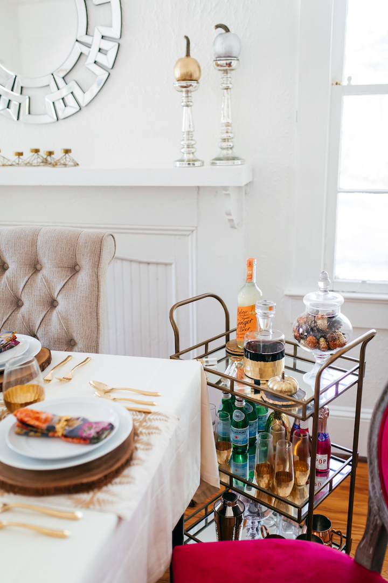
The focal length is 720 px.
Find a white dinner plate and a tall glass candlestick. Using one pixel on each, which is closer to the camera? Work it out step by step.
White dinner plate: at (55, 442), depth ≈ 147.5 cm
Tall glass candlestick: at (187, 87), depth ≈ 255.6 cm
Depths: 147.5 < 255.6
Answer: white dinner plate
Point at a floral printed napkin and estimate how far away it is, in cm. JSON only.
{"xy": [61, 426], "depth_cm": 148.2}
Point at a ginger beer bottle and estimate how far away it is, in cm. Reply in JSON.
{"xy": [247, 303], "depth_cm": 219.3}
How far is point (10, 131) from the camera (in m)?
2.992
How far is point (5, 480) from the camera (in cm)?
140.7
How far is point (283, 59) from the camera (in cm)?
258.5
